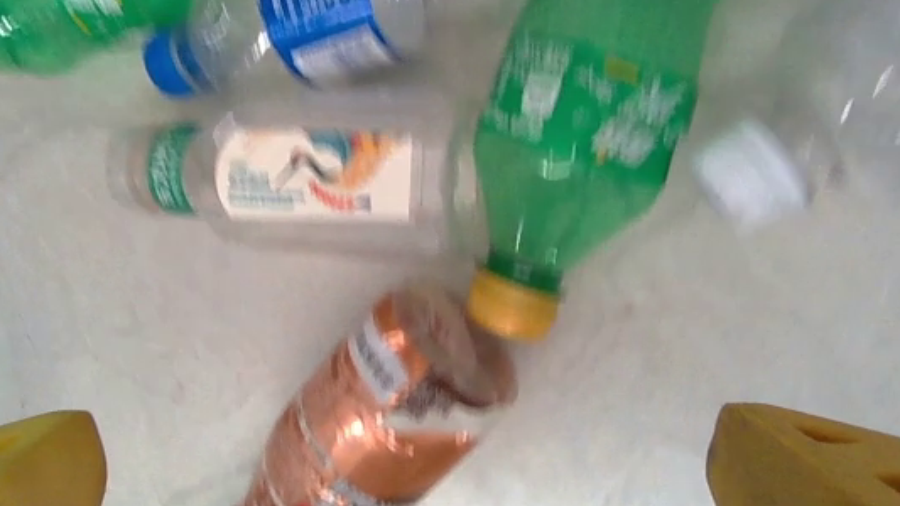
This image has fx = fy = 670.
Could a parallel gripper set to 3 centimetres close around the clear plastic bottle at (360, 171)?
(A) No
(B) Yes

A

